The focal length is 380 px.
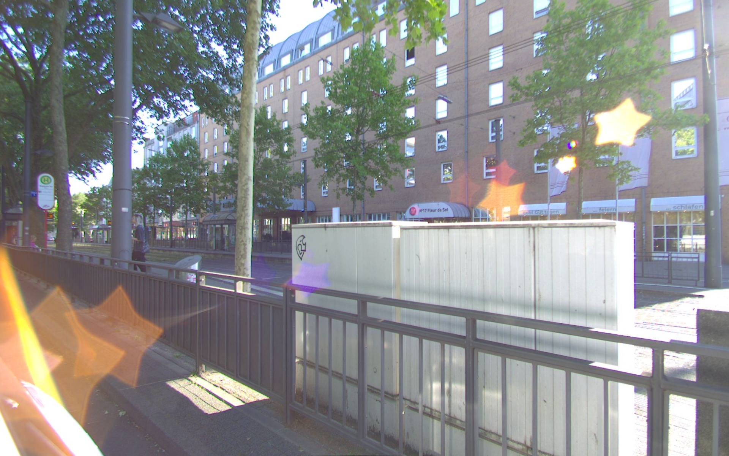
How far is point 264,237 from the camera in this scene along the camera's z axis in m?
48.7

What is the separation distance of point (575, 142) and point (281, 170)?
23.3 m

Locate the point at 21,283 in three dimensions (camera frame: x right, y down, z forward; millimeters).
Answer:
(-9586, 1559, 10773)

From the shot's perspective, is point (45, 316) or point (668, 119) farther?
point (668, 119)

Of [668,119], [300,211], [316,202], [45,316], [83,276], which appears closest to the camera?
[45,316]

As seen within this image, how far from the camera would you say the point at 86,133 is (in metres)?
19.6

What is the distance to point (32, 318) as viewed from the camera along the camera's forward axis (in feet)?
21.0

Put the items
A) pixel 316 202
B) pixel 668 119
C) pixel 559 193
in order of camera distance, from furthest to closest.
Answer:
pixel 316 202
pixel 559 193
pixel 668 119

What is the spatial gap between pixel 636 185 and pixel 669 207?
16.2ft

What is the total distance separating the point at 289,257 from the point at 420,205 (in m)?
28.3

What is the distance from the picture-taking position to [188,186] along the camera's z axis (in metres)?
38.0

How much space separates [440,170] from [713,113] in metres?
21.6

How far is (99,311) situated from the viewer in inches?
262

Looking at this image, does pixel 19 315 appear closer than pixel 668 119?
Yes

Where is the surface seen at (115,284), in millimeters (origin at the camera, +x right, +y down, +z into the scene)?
(-3570, 829, 5551)

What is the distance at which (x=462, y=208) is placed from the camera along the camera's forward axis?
30.2m

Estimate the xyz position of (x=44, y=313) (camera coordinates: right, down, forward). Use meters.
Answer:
(-5.53, 1.48, 6.68)

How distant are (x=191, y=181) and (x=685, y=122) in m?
37.7

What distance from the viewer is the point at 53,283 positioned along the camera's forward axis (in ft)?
28.8

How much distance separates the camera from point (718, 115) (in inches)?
450

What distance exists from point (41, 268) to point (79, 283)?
14.3 ft

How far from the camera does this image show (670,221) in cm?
2240

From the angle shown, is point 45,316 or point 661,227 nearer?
point 45,316
